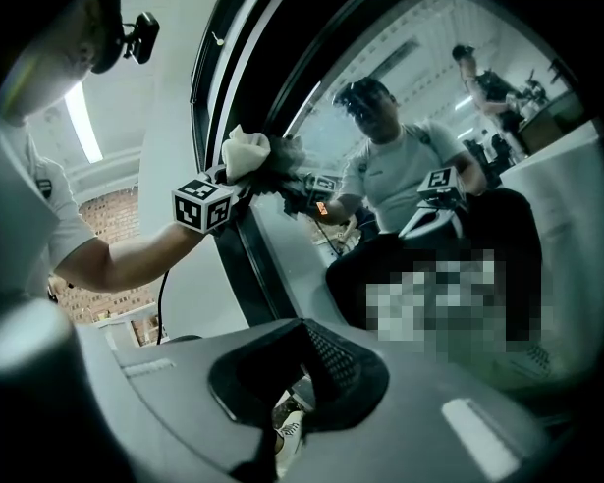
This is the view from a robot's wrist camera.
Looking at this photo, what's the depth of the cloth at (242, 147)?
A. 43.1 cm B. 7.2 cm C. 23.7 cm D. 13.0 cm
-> C
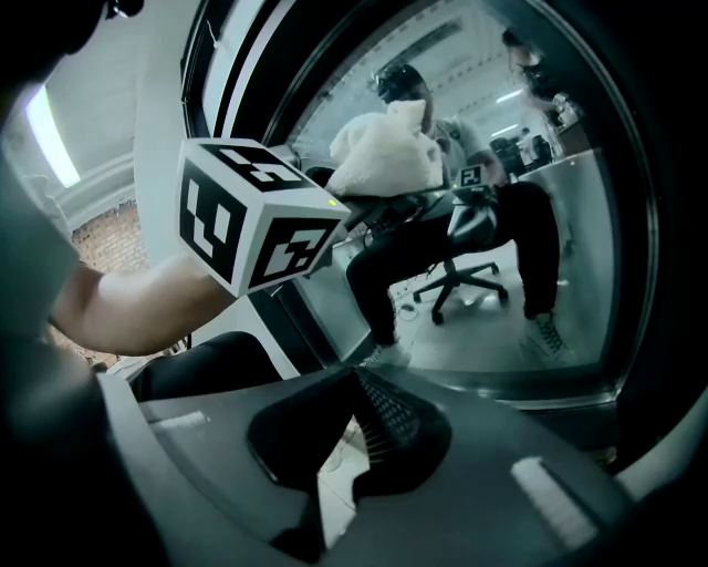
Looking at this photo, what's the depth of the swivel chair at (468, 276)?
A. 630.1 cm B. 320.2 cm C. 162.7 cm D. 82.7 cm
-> D
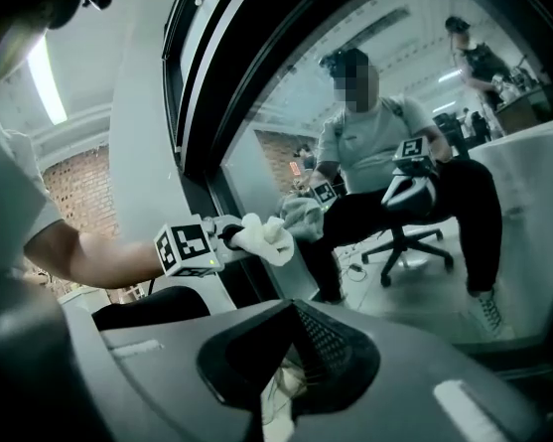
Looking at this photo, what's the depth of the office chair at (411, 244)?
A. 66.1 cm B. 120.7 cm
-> A
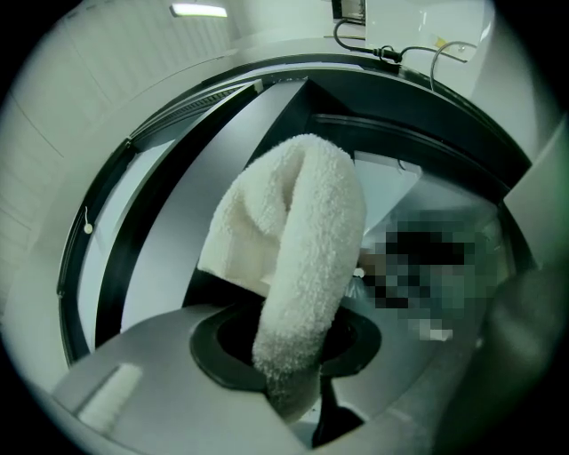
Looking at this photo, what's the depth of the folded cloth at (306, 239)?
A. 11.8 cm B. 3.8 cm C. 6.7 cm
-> C
